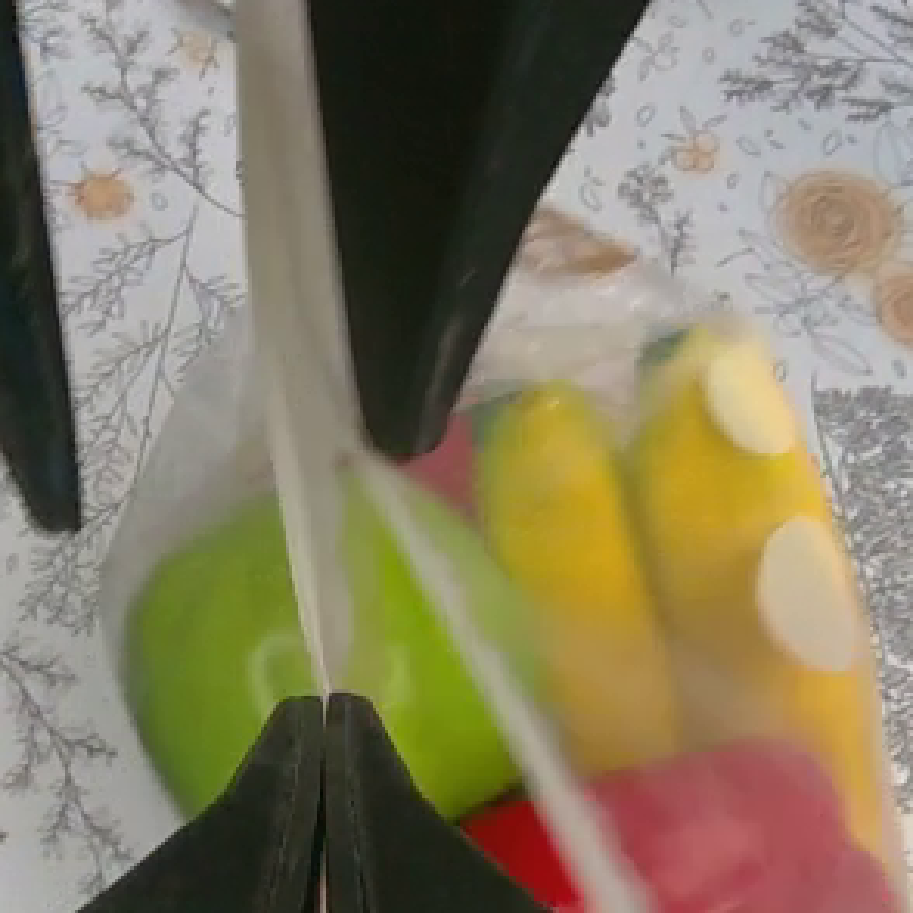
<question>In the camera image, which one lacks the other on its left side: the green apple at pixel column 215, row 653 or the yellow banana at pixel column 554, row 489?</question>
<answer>the green apple</answer>
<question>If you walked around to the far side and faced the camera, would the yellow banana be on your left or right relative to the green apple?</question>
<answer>left</answer>
